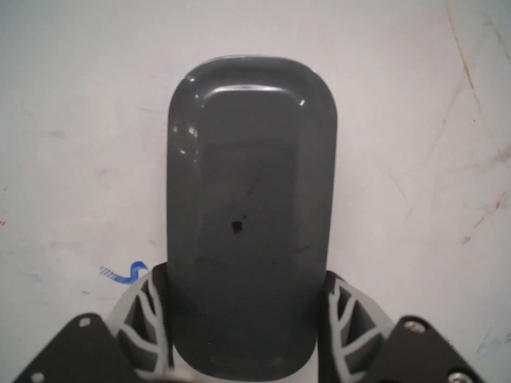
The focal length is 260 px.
- Looking at the picture, what's the actual width of the eraser?
- Just about 62 millimetres.
- Please report the distance between the lens and the eraser.
- Somewhere near 93 millimetres.
